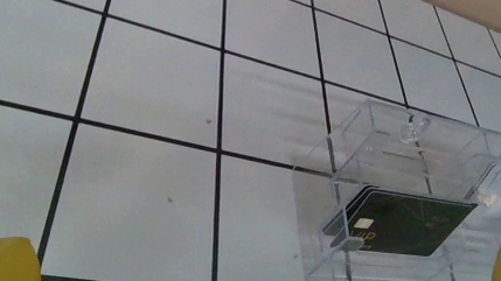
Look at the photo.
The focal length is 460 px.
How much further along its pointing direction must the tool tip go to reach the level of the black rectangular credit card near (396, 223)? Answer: About 0.161 m.
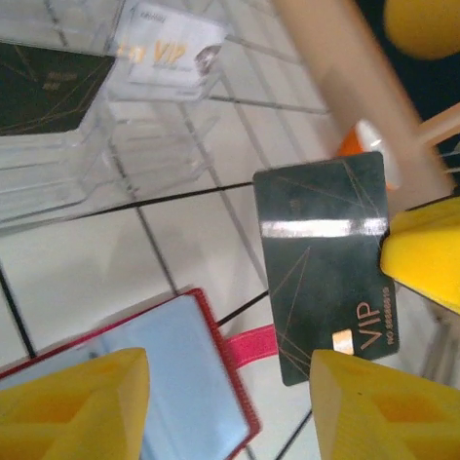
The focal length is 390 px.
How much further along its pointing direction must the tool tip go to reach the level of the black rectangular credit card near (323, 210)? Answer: About 0.065 m.
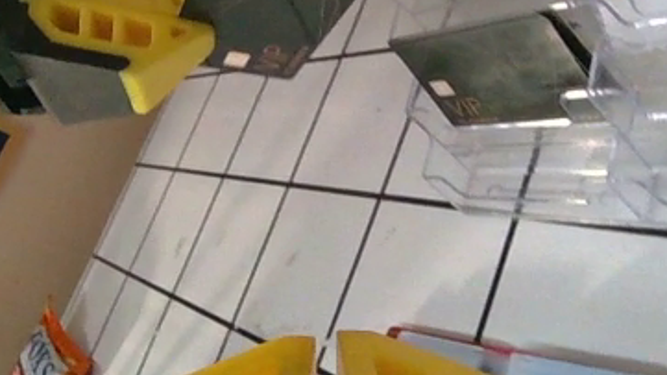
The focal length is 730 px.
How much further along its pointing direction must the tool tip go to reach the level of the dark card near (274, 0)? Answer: About 0.169 m.
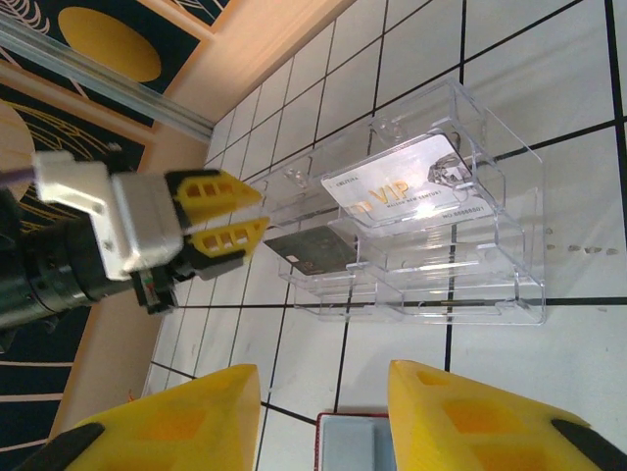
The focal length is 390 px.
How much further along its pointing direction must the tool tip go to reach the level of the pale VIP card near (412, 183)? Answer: About 0.138 m.
